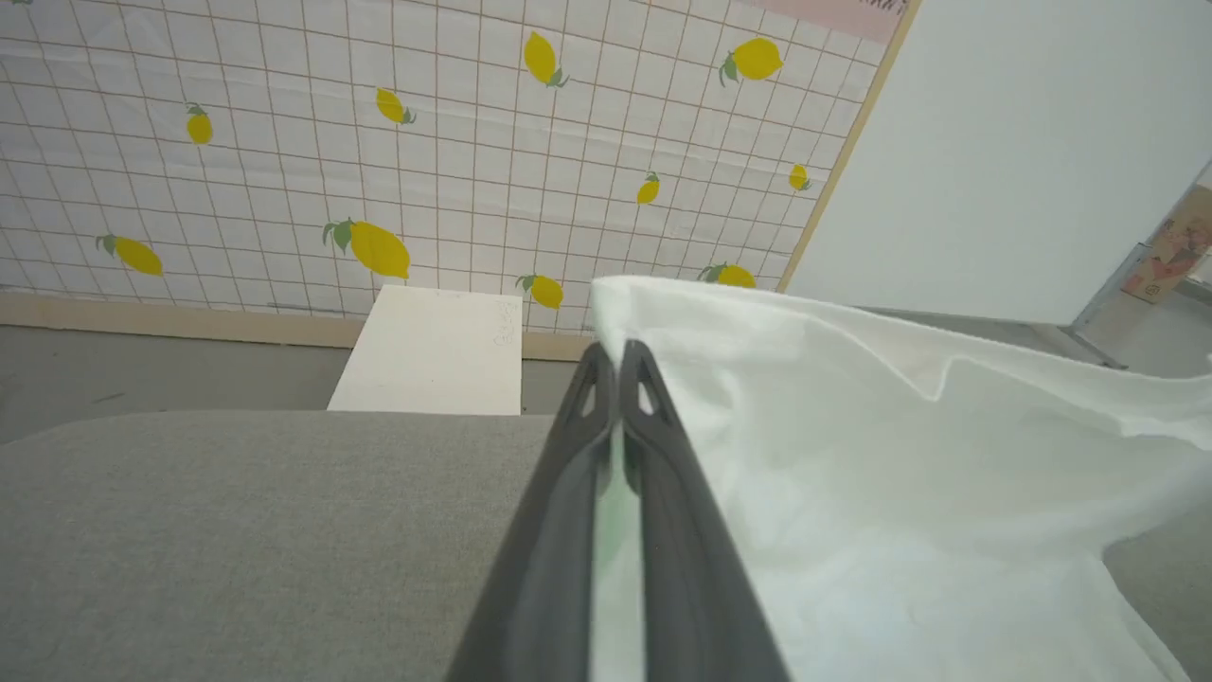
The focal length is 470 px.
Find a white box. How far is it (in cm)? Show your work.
Location: (431, 351)
Endpoints: (354, 347), (521, 352)
Size in the image = √((521 - 354)² + (352 - 347)²) = 167 px
True size ≈ 22.6 cm
Depth = focal length × true size / size in the image = 470 × 22.6 / 167 = 63.6 cm
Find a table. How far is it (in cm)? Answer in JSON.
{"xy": [238, 530], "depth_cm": 20.8}
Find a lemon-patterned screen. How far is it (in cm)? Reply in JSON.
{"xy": [426, 142], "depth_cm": 62.8}
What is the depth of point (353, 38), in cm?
54.4
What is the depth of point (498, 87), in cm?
60.0
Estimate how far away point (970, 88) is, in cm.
87.0
